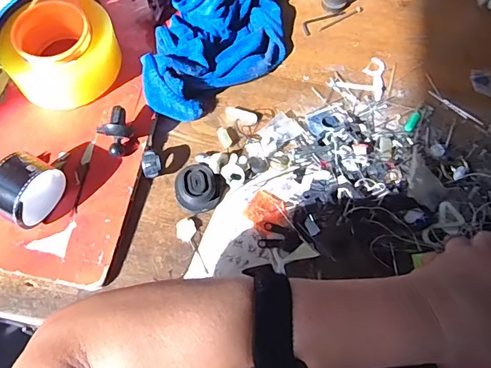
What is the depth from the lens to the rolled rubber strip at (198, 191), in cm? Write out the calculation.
Edge pixels: (197, 163), (197, 214)
Actual size parallel to the image plane ≈ 5.1 cm
Apparent size = 214 - 163 = 51 px
Focal length ≈ 430 px
Depth = focal length × actual size / apparent size = 430 × 5.1 / 51 = 43.0 cm
